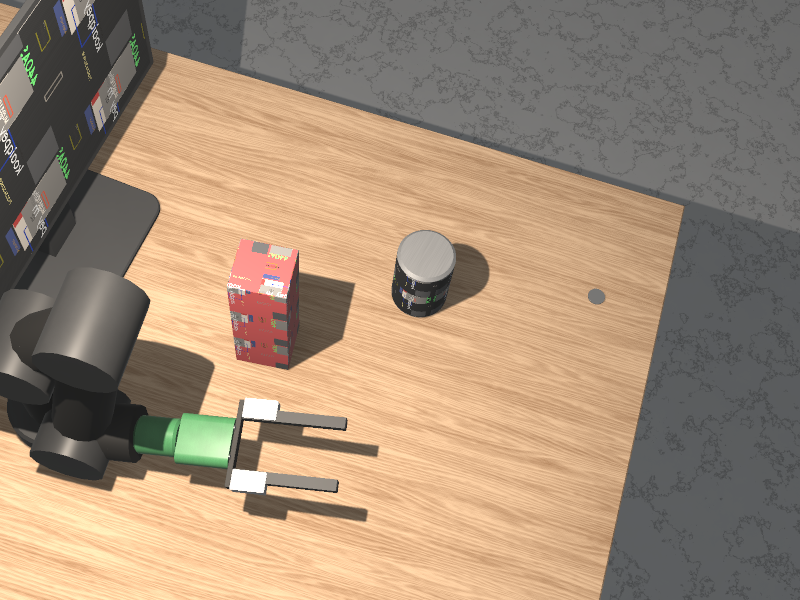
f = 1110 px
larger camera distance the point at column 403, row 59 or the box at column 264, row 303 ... the point at column 403, row 59
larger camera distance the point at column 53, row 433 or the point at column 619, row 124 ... the point at column 619, row 124
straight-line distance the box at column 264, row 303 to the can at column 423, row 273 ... 0.22 metres
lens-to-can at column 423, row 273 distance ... 1.37 metres
